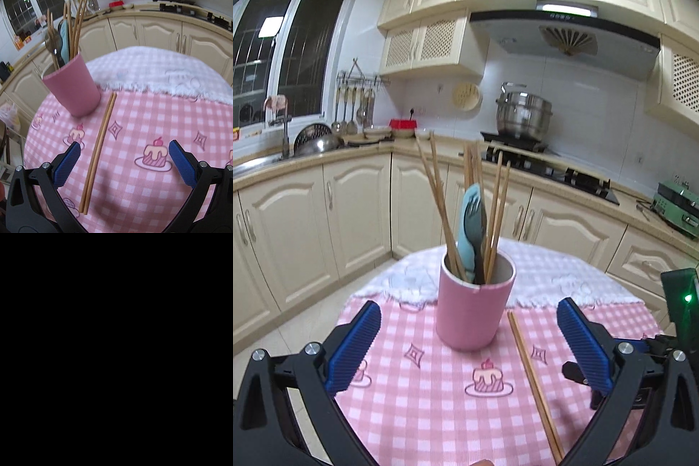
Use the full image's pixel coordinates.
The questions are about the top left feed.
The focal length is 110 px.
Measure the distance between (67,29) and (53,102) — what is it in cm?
19.7

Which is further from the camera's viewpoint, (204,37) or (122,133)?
(204,37)

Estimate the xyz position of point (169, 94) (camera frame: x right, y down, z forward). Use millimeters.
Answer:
(102, -42, 192)

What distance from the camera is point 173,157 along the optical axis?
9.8 centimetres

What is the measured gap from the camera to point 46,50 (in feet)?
2.317

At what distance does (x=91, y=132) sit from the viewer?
0.638ft

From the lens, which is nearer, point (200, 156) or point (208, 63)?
point (200, 156)

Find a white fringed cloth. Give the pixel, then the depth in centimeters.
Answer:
(160,71), 22.8 centimeters

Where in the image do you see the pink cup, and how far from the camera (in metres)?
(74,89), 0.165 metres

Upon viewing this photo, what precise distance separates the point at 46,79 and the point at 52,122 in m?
0.133

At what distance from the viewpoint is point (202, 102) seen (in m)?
0.163

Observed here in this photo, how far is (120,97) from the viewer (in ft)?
0.722

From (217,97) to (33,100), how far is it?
1.327m

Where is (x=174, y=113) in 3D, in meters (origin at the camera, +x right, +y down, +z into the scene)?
(0.099, -0.004, 0.170)

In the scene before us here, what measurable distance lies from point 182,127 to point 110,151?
0.395ft

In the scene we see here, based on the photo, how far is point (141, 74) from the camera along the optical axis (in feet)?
0.777

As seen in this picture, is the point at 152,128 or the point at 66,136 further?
the point at 66,136

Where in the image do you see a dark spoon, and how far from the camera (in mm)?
[54,44], 135 mm

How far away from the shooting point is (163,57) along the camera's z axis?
255mm

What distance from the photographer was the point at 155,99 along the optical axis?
196mm
